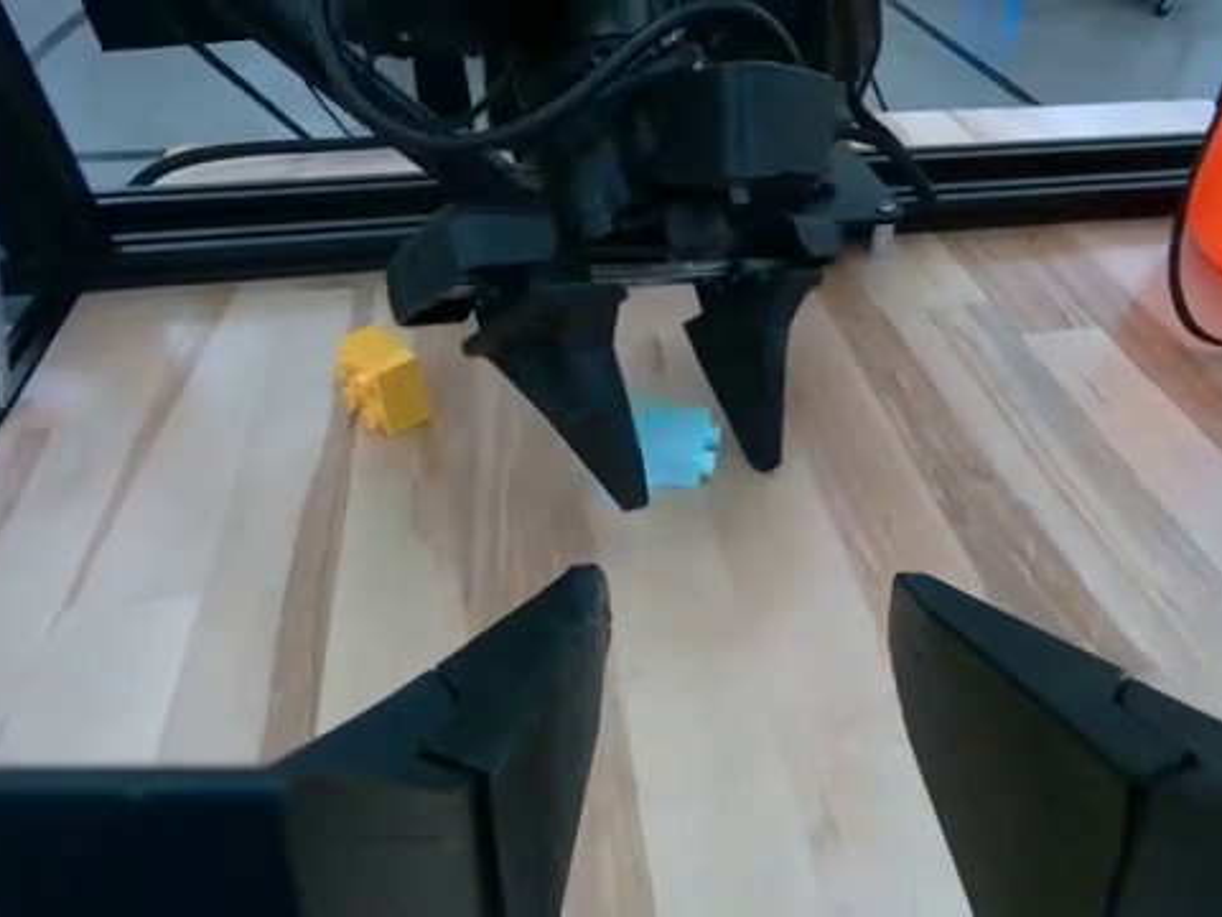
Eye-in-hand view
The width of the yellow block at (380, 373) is 3.2 centimetres.
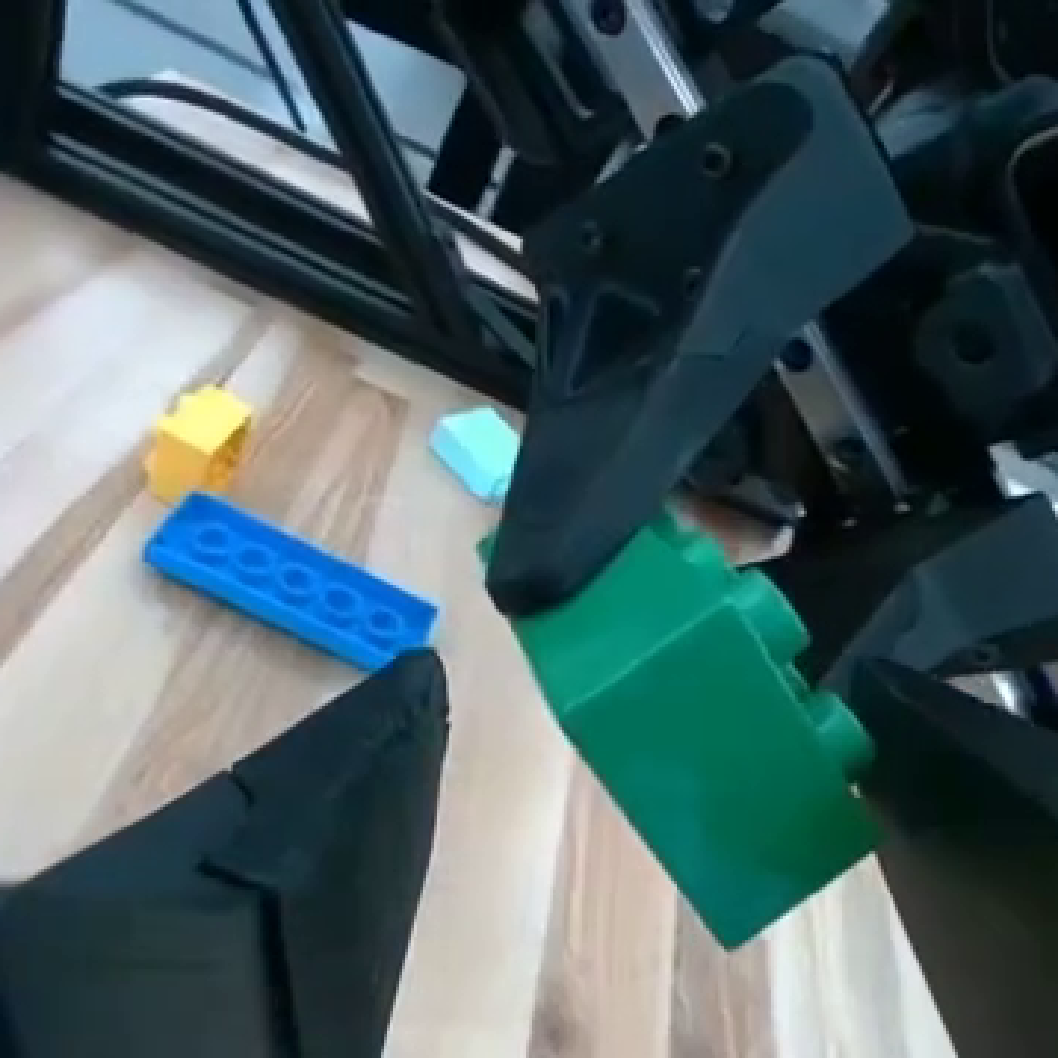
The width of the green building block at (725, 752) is 2.1 centimetres.
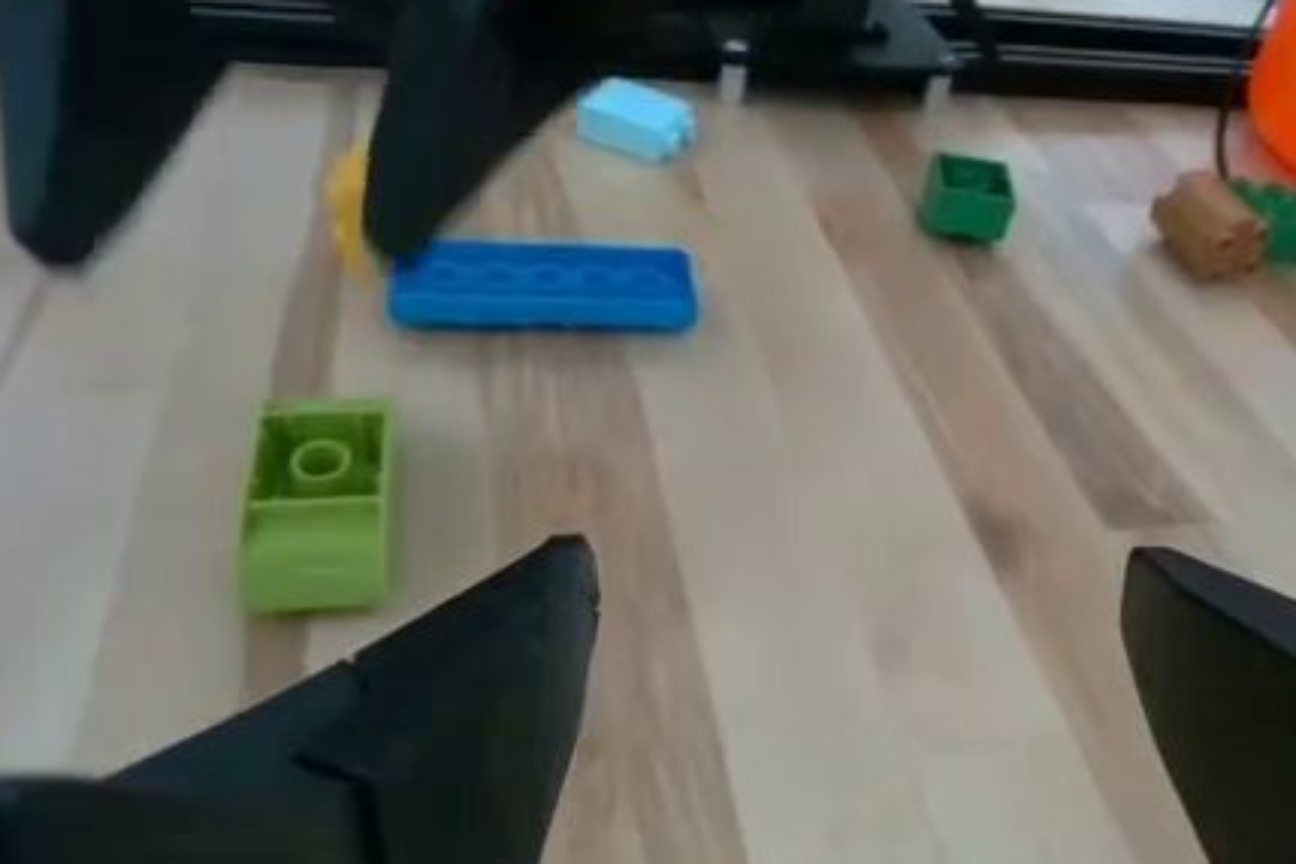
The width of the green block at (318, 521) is 3.1 centimetres.
